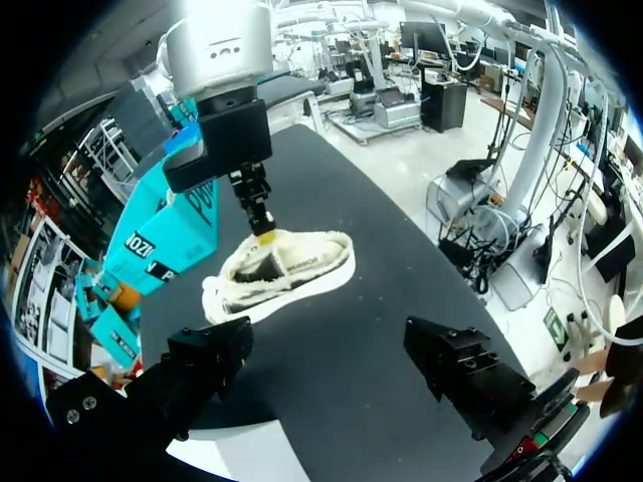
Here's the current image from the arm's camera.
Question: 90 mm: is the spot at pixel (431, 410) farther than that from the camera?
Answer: Yes

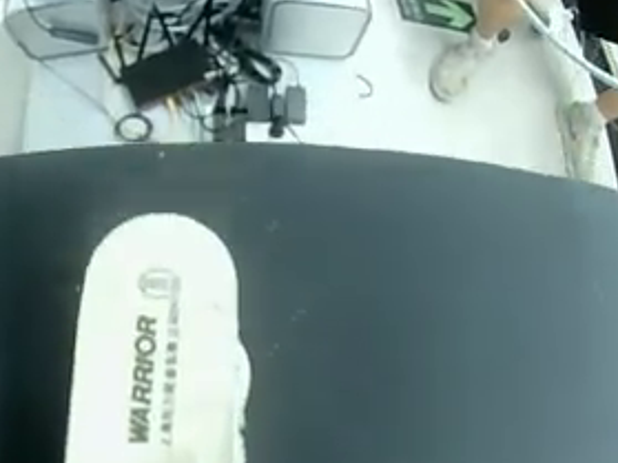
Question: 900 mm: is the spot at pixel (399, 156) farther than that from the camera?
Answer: No

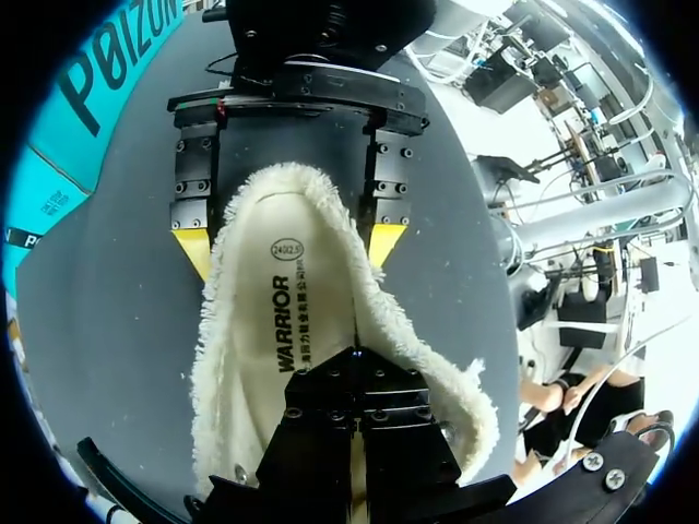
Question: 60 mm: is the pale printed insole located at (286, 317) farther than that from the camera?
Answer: Yes

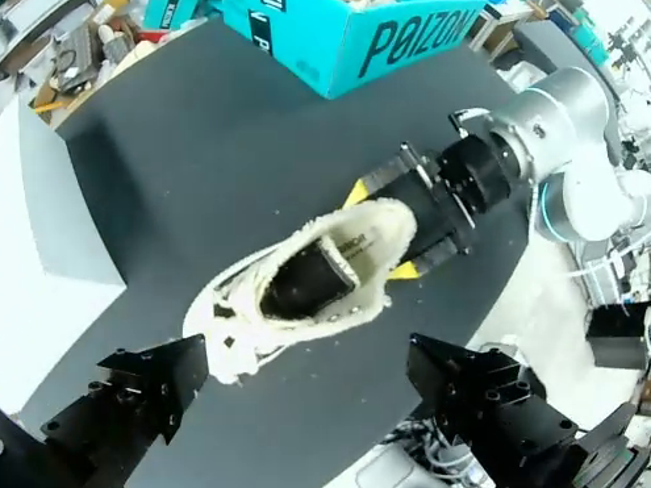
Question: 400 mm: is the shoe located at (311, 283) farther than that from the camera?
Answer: No

